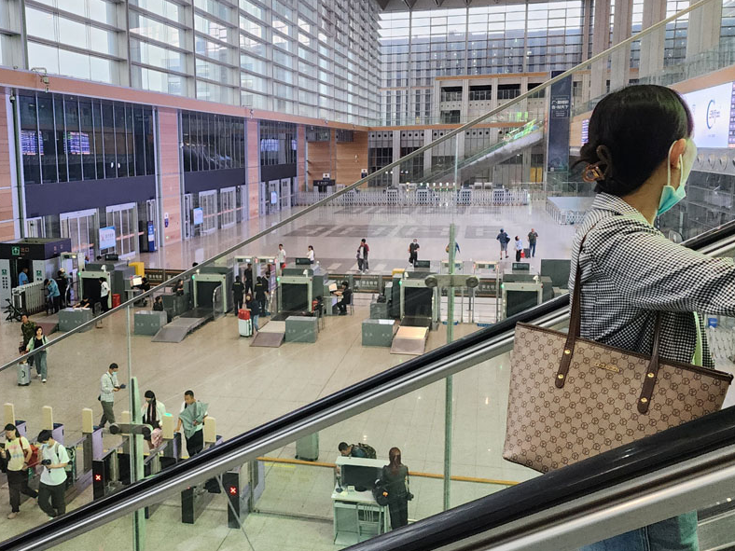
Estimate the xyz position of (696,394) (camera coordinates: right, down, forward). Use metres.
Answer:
(0.55, 0.20, 1.11)

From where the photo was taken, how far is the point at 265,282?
13.8 ft

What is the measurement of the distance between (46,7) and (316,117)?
24278mm

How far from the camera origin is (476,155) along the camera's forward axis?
2.98 meters

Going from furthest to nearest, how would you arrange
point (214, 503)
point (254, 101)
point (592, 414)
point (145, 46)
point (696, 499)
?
point (254, 101)
point (145, 46)
point (214, 503)
point (592, 414)
point (696, 499)

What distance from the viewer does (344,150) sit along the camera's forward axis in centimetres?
5294

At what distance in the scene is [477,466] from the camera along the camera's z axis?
8.72 ft

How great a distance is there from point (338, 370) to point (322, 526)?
1.42 metres

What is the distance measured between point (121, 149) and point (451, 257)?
21924mm

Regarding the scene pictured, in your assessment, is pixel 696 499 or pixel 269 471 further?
pixel 269 471

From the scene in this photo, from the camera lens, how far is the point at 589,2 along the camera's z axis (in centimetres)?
5319

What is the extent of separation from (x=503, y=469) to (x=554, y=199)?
1.39 meters

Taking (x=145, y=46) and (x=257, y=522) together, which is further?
(x=145, y=46)

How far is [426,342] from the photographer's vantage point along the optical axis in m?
2.75

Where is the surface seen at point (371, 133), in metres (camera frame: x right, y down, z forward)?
(0.36, -11.75, 55.50)

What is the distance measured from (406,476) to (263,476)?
0.67 meters

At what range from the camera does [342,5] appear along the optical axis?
46.3 meters

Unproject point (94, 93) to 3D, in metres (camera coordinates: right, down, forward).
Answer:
(-7.67, -5.12, 18.95)

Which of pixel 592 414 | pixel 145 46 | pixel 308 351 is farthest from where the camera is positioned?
pixel 145 46

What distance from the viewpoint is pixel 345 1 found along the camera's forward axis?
1848 inches

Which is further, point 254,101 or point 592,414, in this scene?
point 254,101

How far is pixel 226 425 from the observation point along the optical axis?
4.21 m

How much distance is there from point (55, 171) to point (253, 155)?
1578 cm
